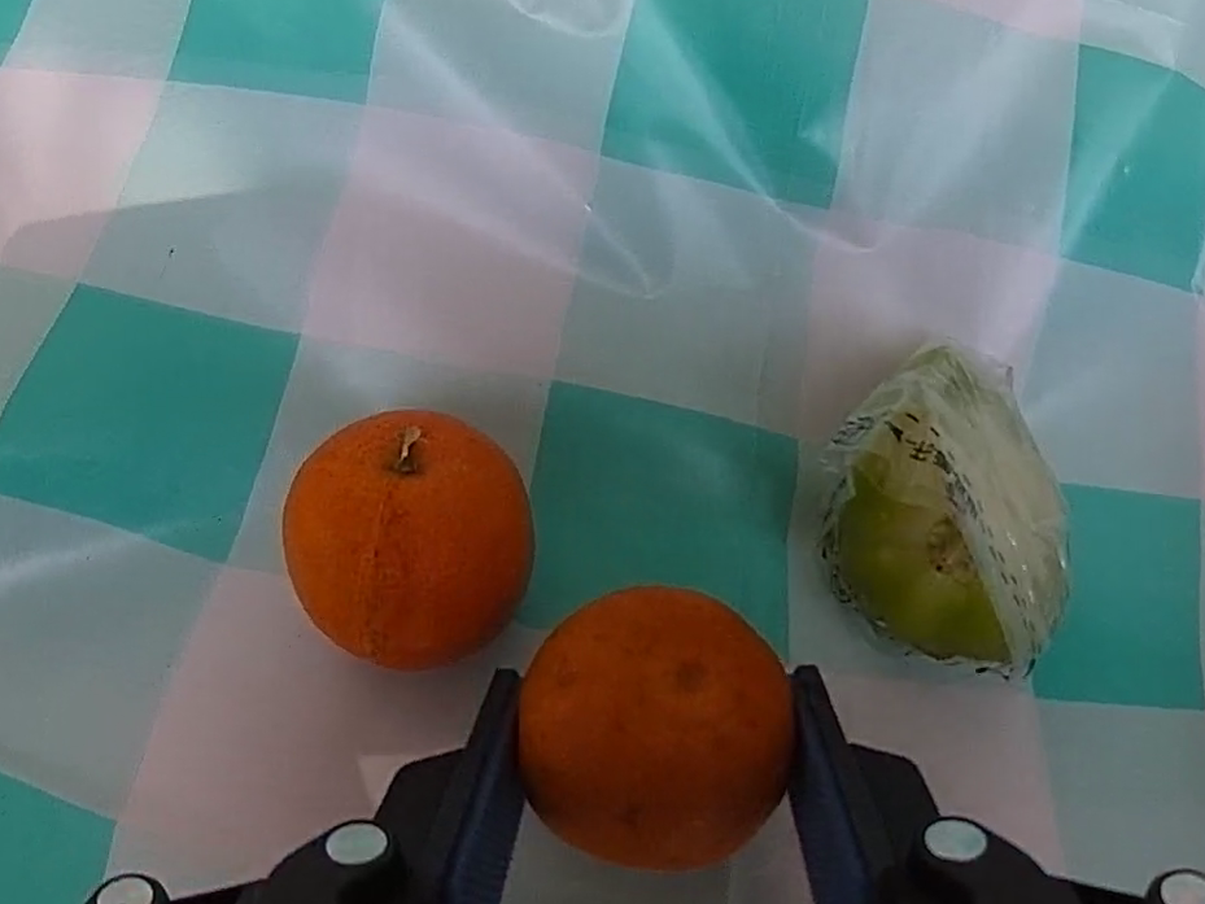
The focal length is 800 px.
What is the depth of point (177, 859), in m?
0.104
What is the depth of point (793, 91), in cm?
16.5
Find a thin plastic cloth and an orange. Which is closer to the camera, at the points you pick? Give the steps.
Thin plastic cloth: pixel (588, 79), depth ~ 16.5 cm
Orange: pixel (407, 529), depth ~ 11.8 cm
Depths: 11.8 < 16.5
Closer to the camera: orange
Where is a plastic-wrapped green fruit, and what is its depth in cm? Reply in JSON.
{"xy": [948, 518], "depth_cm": 12.9}
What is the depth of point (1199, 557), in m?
0.174
